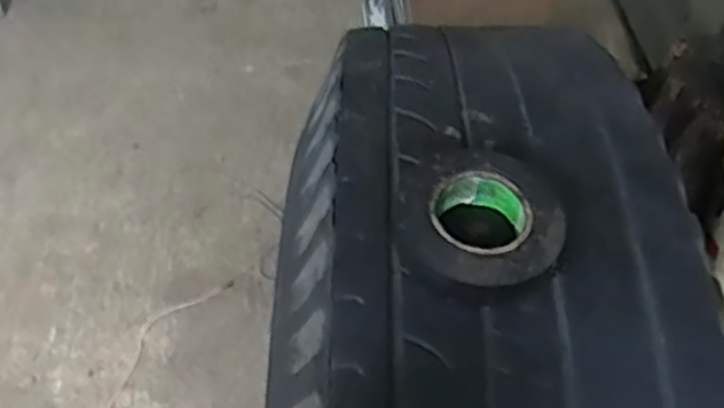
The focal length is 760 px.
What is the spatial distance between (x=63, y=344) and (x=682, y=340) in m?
1.589

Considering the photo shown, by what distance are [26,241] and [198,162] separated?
533 mm

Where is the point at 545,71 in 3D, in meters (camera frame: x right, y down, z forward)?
(0.094, -0.068, 0.391)

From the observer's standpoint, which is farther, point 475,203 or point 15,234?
point 15,234

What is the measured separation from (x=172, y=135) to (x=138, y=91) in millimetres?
192

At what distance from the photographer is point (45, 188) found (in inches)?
77.10

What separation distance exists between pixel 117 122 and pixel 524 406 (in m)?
2.057

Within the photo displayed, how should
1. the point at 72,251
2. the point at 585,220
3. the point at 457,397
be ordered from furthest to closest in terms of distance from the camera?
the point at 72,251 → the point at 585,220 → the point at 457,397

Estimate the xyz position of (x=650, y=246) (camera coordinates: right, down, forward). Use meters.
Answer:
(0.112, 0.017, 0.297)

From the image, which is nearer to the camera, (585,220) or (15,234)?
(585,220)

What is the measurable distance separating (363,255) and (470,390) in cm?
6.6

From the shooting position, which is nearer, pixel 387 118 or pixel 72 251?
pixel 387 118

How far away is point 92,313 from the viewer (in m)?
1.707

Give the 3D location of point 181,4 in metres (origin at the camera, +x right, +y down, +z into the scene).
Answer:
(-0.609, -0.675, 2.583)

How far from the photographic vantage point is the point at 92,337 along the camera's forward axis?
1.671 metres

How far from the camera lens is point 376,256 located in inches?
11.70

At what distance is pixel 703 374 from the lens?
272 millimetres

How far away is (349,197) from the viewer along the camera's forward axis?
0.319 m

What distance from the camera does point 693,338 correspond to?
277 millimetres

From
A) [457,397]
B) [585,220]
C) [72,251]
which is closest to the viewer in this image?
[457,397]

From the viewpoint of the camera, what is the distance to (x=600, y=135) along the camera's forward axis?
34.3cm

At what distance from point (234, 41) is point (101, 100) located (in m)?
0.623

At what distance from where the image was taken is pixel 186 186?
2.104m
